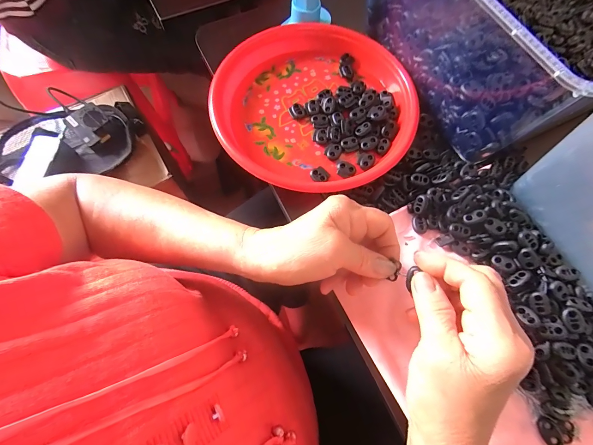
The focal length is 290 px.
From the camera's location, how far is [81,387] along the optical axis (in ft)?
0.528

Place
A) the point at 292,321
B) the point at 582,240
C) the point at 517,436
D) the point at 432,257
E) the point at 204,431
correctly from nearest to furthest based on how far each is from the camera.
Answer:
the point at 204,431
the point at 432,257
the point at 517,436
the point at 582,240
the point at 292,321

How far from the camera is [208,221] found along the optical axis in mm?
270

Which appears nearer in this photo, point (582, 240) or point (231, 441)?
point (231, 441)

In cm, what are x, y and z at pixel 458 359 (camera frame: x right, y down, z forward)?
(9.5, 8.1, 17.1)

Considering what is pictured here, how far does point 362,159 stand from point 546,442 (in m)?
0.304

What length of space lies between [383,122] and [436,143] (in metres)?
0.069

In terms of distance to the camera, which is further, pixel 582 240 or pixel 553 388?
pixel 582 240

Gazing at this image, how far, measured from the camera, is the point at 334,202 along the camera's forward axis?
0.750ft

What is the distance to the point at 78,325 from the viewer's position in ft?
0.590

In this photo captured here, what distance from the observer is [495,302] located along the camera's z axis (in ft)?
0.591

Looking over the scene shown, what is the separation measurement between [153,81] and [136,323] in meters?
1.273

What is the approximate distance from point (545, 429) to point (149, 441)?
0.310 metres

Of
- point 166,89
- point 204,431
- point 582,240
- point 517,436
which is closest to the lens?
point 204,431

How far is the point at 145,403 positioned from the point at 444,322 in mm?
194

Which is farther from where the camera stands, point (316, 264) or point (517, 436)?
point (517, 436)

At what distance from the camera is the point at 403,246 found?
0.307 metres

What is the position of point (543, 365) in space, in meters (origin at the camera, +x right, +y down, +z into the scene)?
(0.220, 0.127, 0.258)

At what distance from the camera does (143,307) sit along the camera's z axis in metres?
0.210

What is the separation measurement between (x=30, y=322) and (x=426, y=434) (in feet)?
0.798

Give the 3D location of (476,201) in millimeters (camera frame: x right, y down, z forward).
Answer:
(185, -21, 299)

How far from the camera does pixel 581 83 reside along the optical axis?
0.197 metres

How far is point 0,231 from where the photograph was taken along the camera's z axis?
0.203 meters
